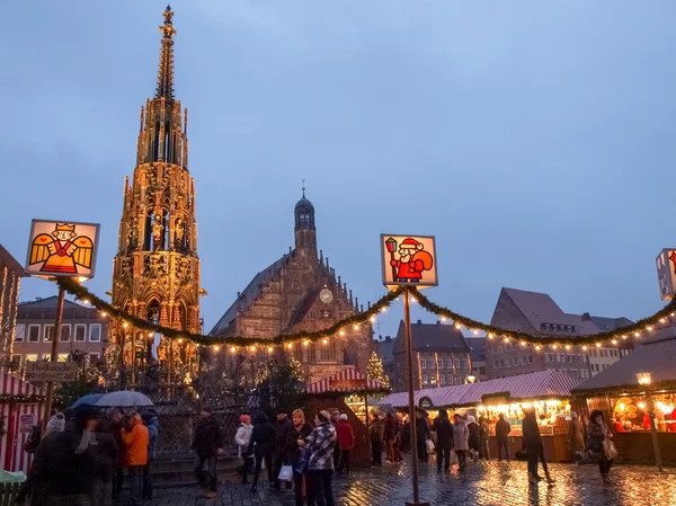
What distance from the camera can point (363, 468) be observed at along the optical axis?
648 inches

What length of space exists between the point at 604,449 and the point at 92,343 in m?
48.6

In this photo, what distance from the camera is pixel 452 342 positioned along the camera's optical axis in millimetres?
76250

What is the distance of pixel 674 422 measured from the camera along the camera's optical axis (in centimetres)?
1545

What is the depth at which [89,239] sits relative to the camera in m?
9.05

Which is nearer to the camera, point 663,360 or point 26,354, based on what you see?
point 663,360

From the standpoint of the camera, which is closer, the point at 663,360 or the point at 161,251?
the point at 663,360

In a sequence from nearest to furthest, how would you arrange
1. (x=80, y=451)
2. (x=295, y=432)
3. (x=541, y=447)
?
1. (x=80, y=451)
2. (x=295, y=432)
3. (x=541, y=447)

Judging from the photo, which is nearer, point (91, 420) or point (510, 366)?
point (91, 420)

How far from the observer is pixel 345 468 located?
1495cm

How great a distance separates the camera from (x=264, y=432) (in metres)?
11.5

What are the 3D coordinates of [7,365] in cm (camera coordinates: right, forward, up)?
(-1146, 2078, -391)

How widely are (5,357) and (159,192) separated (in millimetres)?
8710

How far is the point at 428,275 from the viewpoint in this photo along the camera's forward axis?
376 inches

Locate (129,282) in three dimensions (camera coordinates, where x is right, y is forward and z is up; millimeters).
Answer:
(-7741, 22203, -1085)

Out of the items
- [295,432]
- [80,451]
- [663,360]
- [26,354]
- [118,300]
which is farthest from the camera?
[26,354]

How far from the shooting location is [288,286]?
2098 inches

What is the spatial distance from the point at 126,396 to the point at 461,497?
6582 millimetres

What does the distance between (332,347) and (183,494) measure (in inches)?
1584

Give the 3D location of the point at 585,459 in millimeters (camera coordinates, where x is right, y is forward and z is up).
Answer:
(6536, 15844, -5449)

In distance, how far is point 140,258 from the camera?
22.2m

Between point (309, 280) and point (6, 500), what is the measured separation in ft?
156

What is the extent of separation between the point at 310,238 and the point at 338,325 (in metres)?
45.9
